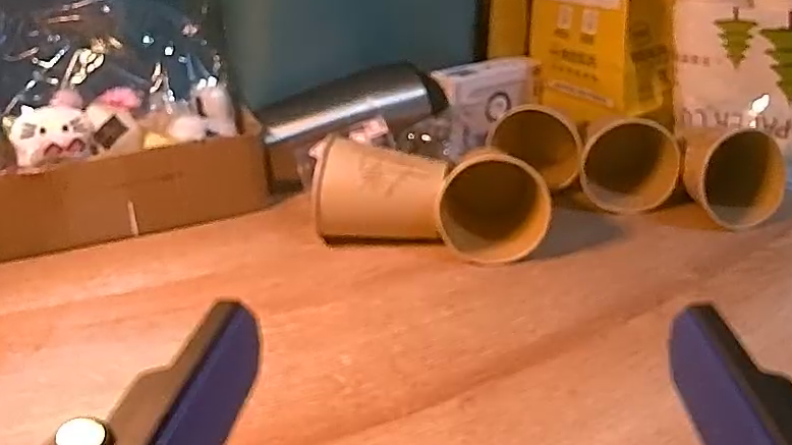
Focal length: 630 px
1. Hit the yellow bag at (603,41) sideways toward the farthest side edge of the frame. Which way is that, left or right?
left
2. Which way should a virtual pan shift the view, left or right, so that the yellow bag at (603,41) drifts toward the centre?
right
